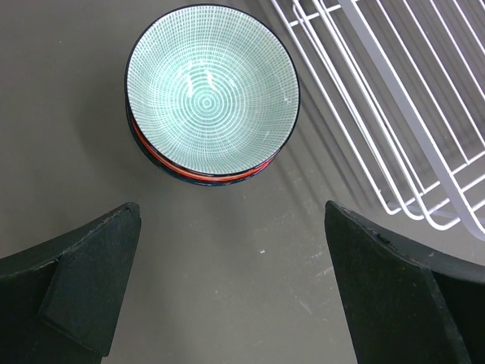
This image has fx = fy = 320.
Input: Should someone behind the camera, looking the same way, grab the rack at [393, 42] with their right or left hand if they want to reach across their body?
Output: left
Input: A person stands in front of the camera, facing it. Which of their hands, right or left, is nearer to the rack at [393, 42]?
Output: left
